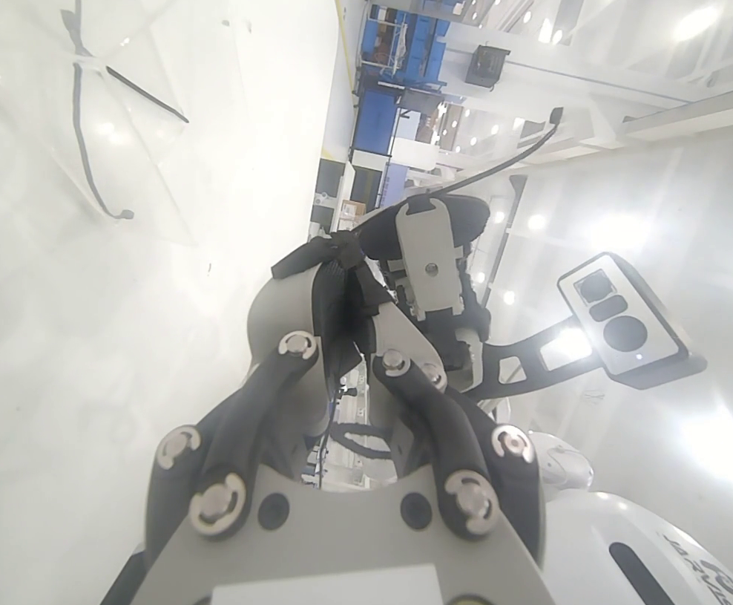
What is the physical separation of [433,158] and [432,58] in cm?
169.1

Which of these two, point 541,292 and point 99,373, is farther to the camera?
point 541,292

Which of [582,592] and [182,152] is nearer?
[182,152]

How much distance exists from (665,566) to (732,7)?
567.3cm

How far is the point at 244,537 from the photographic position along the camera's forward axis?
0.063 m

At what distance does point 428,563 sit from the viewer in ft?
0.198

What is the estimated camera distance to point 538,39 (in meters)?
4.638

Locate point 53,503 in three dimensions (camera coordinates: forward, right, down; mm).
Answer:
(172, -161, 101)

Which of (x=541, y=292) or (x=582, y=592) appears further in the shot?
(x=541, y=292)

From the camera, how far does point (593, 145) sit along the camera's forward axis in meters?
4.995

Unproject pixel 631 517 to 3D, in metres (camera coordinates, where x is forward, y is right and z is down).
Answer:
(0.433, 0.314, 0.251)

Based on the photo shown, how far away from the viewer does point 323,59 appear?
53.6 cm

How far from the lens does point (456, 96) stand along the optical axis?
520.2 cm

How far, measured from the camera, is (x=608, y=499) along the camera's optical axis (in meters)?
0.470

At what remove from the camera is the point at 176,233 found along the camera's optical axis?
22.4 centimetres

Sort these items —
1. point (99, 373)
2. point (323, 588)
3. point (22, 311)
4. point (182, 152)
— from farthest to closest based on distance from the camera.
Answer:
point (182, 152) → point (99, 373) → point (22, 311) → point (323, 588)

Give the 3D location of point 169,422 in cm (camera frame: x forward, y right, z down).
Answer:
(28.2, -16.7, 9.9)

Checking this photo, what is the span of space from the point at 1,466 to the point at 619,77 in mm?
6331

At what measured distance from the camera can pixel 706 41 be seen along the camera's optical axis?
3601 mm

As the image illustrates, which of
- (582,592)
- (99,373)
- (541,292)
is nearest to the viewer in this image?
(99,373)

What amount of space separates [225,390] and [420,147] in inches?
250.52

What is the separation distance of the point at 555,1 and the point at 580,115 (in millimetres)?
1626

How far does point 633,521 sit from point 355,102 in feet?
20.241
